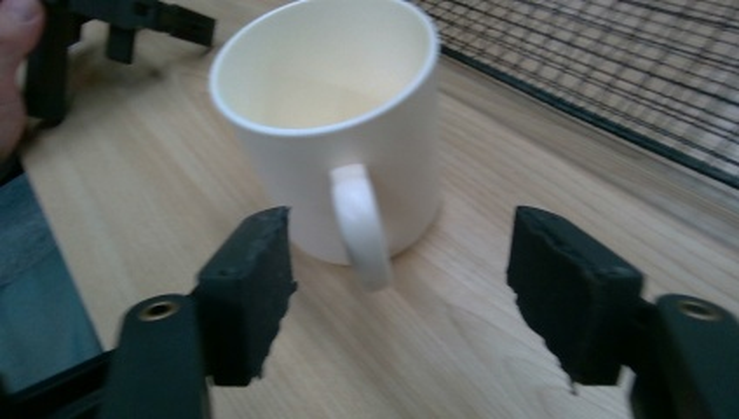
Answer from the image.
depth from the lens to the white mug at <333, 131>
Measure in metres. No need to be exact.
0.12 m
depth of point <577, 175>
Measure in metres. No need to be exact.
0.20 m
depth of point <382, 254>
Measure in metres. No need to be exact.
0.11 m
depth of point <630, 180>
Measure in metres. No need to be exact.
0.19 m
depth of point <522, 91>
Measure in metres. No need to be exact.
0.24 m
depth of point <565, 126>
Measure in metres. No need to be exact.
0.22 m
